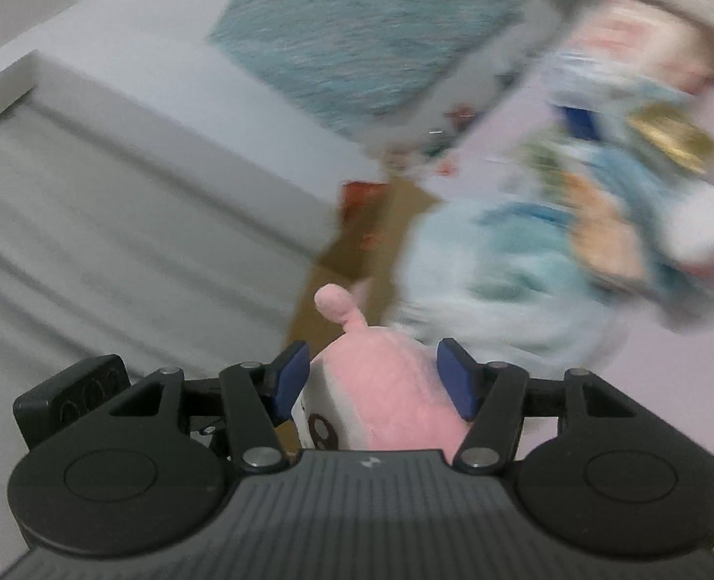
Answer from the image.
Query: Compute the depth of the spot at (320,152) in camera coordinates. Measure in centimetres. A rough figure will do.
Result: 185
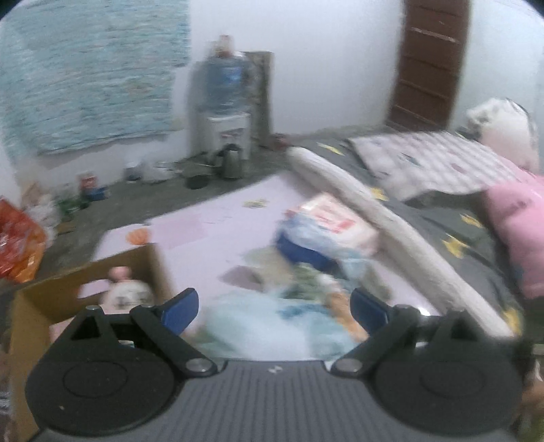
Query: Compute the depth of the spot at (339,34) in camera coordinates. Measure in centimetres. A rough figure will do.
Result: 170
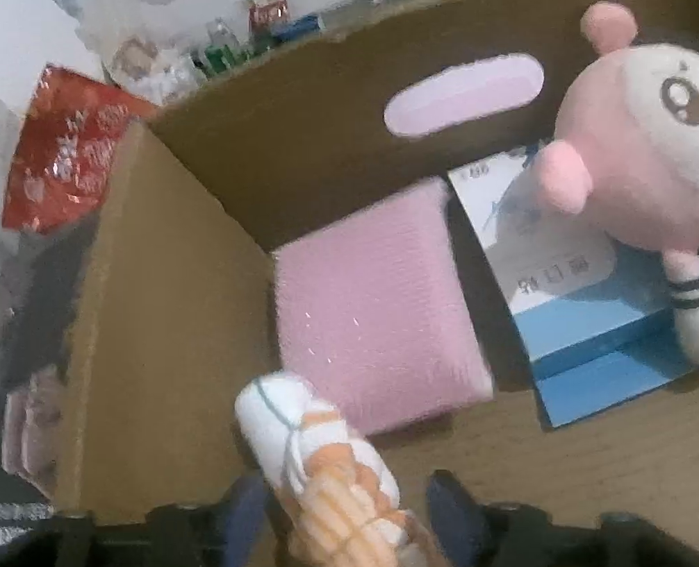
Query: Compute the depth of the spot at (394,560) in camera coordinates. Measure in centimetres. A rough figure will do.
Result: 12
